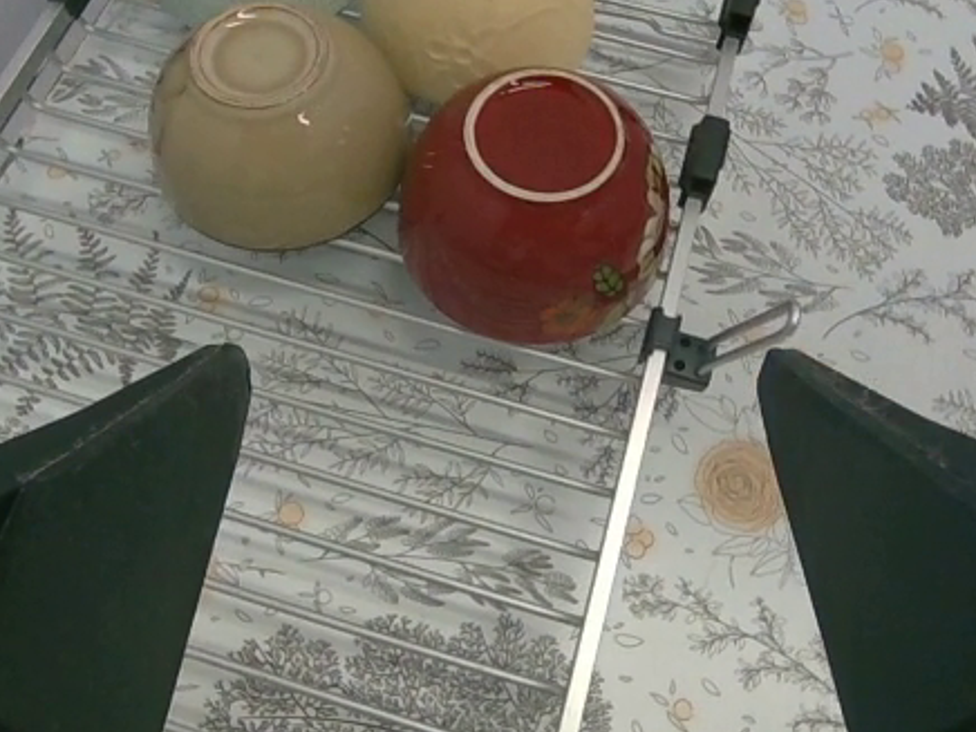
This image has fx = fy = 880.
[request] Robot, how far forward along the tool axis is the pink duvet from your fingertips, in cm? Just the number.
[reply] pink duvet not found
[request] Find a tan bowl and give the pixel.
[reply] (x=276, y=122)
